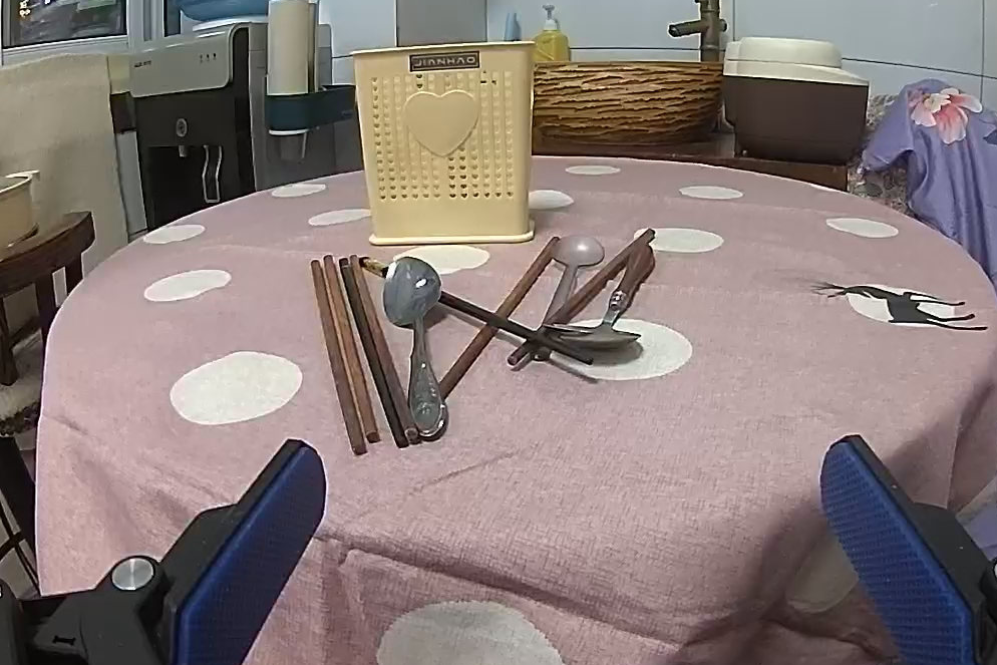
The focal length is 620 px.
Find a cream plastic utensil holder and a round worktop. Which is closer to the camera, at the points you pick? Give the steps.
Cream plastic utensil holder: at (447, 142), depth ≈ 45.8 cm
Round worktop: at (771, 323), depth ≈ 32.6 cm
Depths: 32.6 < 45.8
Closer to the camera: round worktop
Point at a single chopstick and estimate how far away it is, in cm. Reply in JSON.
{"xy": [501, 322], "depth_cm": 30.7}
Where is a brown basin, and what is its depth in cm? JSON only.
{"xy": [626, 102], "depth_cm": 97.6}
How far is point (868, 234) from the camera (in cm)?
50.2
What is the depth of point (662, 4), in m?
1.30
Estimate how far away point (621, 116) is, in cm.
99.0
